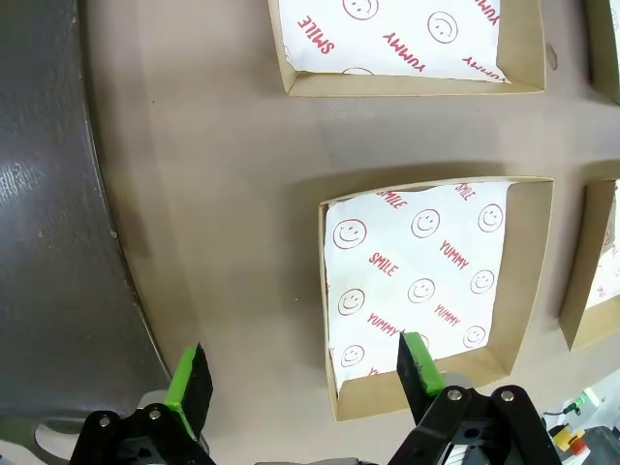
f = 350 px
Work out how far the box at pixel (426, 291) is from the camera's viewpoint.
Around 20.7 centimeters

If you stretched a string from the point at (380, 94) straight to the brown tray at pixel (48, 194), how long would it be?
Around 17.5 centimeters

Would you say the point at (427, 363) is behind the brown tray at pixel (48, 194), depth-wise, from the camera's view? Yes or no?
No

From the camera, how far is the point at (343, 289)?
Around 19.6 centimeters

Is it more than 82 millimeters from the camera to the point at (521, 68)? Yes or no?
Yes

